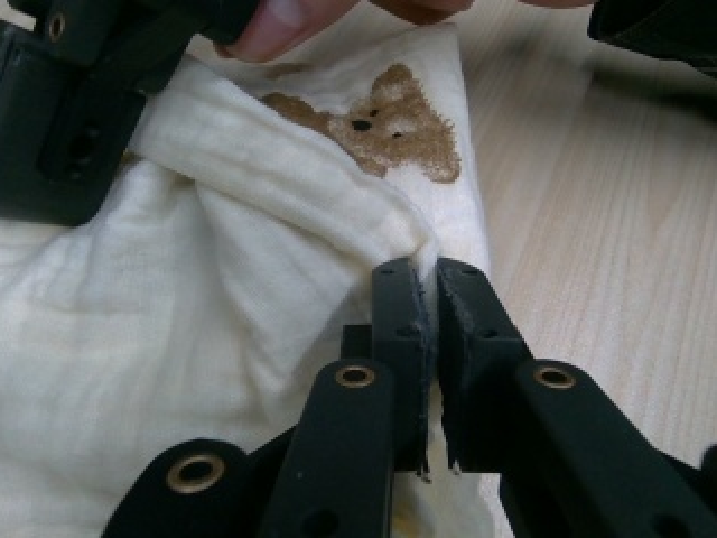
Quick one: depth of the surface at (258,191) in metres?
0.109 meters
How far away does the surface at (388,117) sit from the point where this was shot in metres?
0.168 meters
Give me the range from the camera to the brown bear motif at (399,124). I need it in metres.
0.167 meters
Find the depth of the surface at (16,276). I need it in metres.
0.102 meters
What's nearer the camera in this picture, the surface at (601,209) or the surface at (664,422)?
the surface at (664,422)
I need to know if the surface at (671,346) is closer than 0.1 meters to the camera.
no
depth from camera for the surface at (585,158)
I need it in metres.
0.176 meters
